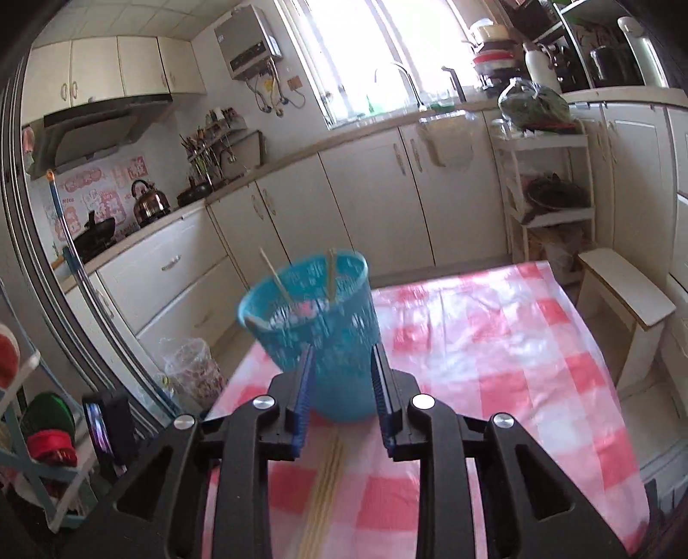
Judging by eye, the spot at pixel (438, 81) is one hundred seventeen centimetres from the camera.
From where the picture was taken, the spot at pixel (508, 305) is about thirty-three centimetres away.
Depth-wise, of the spot at pixel (520, 102) and the spot at pixel (194, 252), the nearer is the spot at pixel (520, 102).
The spot at pixel (256, 124) and the spot at pixel (194, 252) are one hundred two centimetres apart.
A straight line from the spot at pixel (243, 306) to the spot at pixel (520, 102) would be ninety-seven centimetres long.
The distance between the camera and the spot at pixel (256, 124) comes out to one hundred fifty-three centimetres.
Measured from the camera, the closer of the spot at pixel (410, 394) and the spot at pixel (243, 306) is the spot at pixel (410, 394).
Between the spot at pixel (438, 81) and the spot at pixel (410, 394), the distance is one hundred seventy-seven centimetres.
